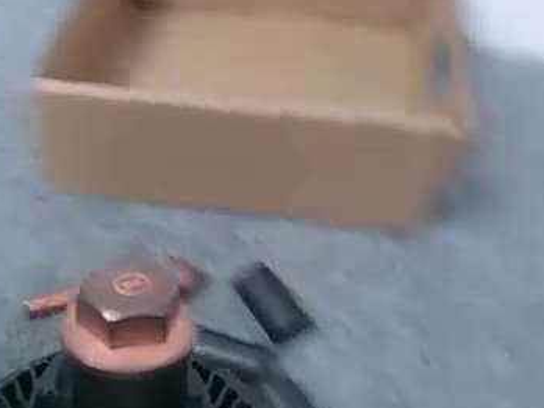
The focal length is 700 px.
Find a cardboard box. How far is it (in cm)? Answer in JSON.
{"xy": [246, 63], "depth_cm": 42.9}
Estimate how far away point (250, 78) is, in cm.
41.8
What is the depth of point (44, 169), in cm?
37.3
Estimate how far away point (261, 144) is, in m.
0.310
